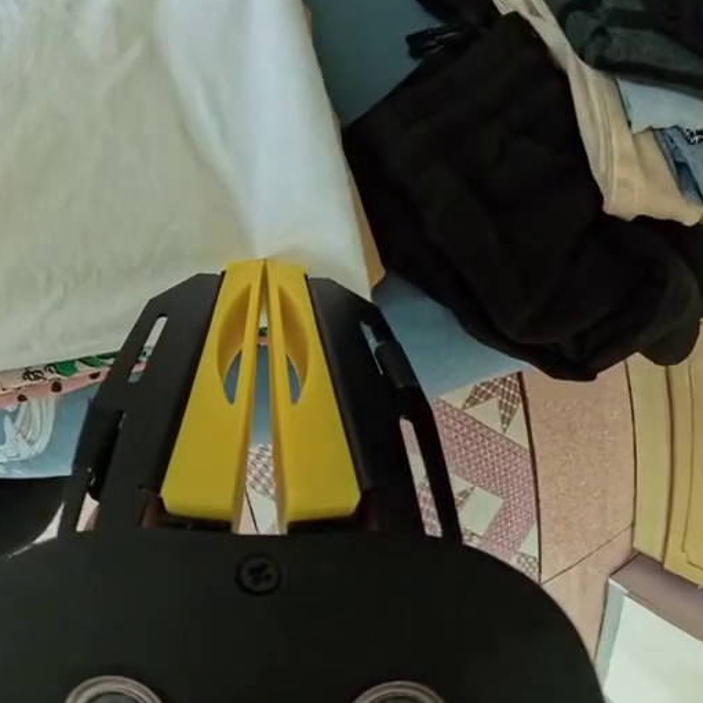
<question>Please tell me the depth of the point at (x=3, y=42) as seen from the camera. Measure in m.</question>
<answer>0.153</answer>
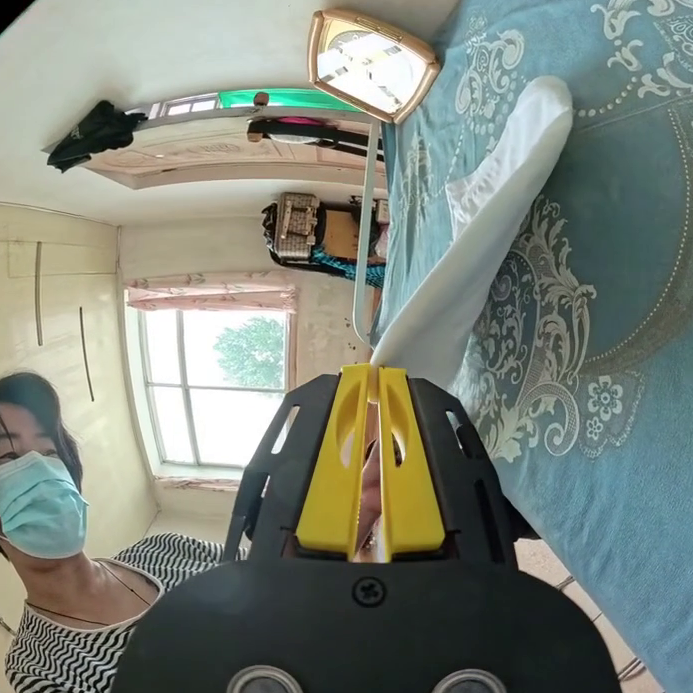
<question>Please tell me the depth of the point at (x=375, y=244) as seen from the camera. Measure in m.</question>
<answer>2.886</answer>
